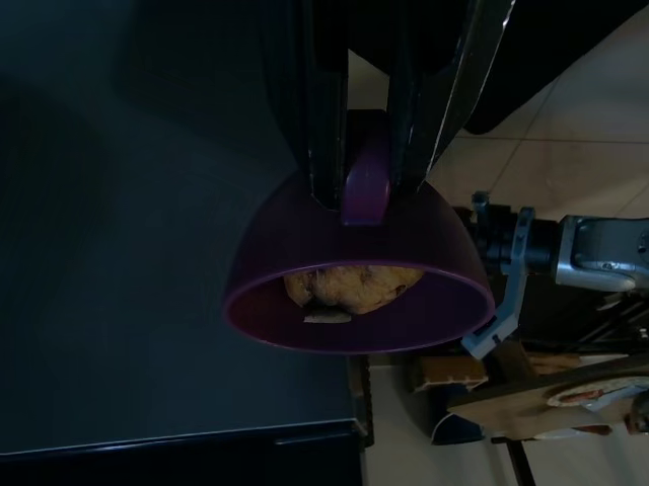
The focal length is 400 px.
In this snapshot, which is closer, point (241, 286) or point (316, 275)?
point (241, 286)

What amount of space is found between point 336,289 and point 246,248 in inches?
1.92

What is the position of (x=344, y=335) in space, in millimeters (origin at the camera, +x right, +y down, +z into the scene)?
(7, 37, 170)

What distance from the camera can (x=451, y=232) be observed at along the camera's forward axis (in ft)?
0.350

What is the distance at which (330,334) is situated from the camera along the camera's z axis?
0.169 m

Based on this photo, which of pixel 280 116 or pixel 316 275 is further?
pixel 316 275

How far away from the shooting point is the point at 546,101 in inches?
42.79

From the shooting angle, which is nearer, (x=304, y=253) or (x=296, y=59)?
(x=296, y=59)

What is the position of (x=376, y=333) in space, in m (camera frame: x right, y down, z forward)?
(0.021, 0.036, 0.170)

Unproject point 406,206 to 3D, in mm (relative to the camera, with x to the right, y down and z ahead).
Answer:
(20, -11, 101)

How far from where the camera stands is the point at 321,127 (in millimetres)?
75

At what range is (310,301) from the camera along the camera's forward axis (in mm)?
157

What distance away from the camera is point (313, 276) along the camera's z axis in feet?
0.514

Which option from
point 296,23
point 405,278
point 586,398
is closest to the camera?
point 296,23

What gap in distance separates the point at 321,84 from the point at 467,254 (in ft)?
0.206

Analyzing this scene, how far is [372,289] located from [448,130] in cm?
9.0

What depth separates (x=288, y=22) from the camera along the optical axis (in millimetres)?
63

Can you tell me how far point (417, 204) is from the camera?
0.104m

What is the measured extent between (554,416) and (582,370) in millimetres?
211

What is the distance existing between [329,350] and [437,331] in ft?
0.147

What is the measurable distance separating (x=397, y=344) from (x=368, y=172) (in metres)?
0.100

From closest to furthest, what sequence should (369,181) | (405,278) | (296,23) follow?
(296,23) → (369,181) → (405,278)

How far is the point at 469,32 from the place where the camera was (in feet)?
0.206
